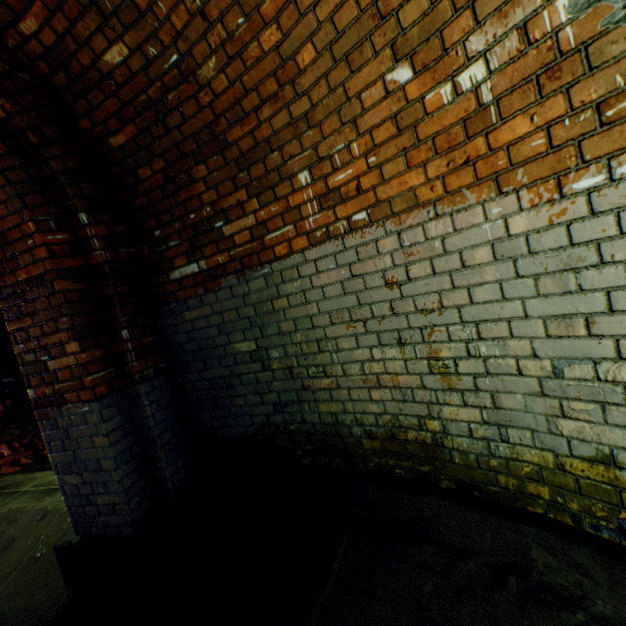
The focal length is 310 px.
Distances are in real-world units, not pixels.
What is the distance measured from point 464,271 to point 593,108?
0.72 metres

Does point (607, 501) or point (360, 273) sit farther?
point (360, 273)

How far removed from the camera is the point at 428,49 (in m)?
1.38

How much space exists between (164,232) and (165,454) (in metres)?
1.90

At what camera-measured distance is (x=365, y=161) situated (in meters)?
1.74

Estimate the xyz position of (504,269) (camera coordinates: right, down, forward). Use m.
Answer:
(0.87, -0.20, 1.43)

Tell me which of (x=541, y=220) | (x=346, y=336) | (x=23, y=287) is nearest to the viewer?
(x=541, y=220)

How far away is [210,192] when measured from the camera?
2393 millimetres

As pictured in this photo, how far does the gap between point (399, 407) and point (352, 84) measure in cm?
187

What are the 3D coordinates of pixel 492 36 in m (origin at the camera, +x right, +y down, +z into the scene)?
(0.69, -1.07, 1.21)

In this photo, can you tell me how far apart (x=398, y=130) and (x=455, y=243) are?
64 centimetres

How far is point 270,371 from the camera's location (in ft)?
8.34

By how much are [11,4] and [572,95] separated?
10.4 feet

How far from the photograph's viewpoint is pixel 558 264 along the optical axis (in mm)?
1260

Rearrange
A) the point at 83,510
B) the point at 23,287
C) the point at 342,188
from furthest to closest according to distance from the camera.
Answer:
the point at 83,510
the point at 23,287
the point at 342,188

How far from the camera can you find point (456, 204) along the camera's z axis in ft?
4.93

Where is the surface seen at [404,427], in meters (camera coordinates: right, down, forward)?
(0.59, 0.74, 2.02)

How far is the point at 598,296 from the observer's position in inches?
46.9

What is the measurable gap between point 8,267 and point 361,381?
2742mm

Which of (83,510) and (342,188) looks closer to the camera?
(342,188)

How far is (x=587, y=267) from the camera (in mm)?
1192

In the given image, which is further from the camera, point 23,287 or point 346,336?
point 23,287

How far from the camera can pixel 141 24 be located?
1944mm
